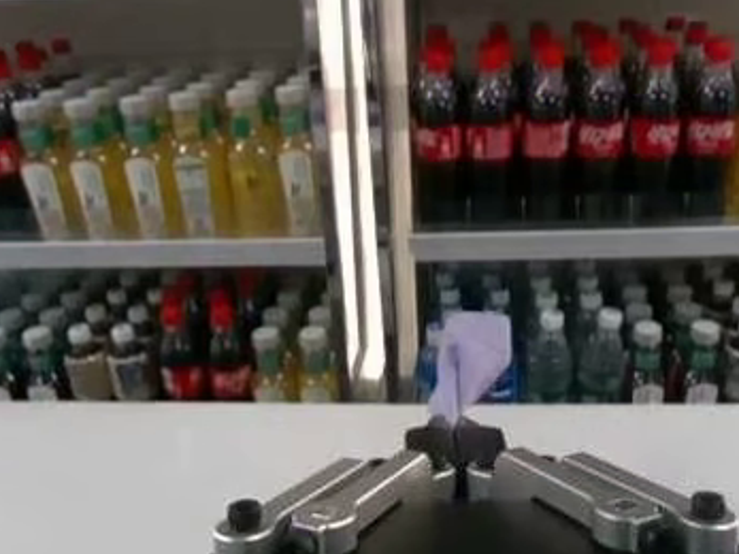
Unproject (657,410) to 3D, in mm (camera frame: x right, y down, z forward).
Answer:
(174, 80, 410)

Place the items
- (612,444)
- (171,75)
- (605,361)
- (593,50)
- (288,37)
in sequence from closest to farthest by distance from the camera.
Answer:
(612,444) < (593,50) < (605,361) < (171,75) < (288,37)

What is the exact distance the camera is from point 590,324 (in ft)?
3.22

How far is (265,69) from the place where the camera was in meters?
1.15

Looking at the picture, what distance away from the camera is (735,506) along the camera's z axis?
0.33m

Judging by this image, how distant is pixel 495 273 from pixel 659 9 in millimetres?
507

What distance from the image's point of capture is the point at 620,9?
111.9cm

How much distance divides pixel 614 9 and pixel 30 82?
2.956ft

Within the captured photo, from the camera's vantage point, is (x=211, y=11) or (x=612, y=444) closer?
(x=612, y=444)

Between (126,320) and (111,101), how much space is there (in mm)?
341

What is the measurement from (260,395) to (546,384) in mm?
423

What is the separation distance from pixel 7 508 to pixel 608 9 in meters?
1.09

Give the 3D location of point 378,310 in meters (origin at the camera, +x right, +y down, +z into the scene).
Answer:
(0.013, 0.041, 0.883)

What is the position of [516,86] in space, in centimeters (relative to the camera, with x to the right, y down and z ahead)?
(19.5, -25.0, 91.7)

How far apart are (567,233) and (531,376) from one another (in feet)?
0.72

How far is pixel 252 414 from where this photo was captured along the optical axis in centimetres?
44.5

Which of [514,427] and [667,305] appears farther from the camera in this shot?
[667,305]

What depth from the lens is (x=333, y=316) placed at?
892mm

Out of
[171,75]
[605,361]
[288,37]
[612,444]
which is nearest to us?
[612,444]

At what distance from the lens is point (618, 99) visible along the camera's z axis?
869mm

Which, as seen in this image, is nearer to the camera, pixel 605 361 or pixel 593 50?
pixel 593 50

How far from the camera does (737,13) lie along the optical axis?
3.617 ft

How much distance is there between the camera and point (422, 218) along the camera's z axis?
96.5cm
